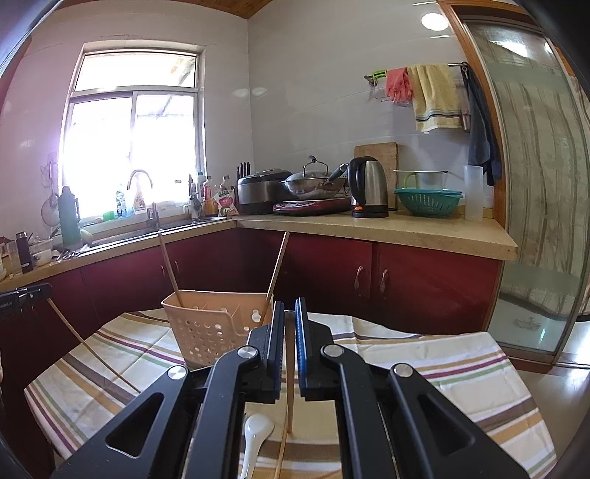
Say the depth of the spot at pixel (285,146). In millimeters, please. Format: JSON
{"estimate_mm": 1526}

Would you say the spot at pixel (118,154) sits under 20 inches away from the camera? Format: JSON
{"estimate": false}

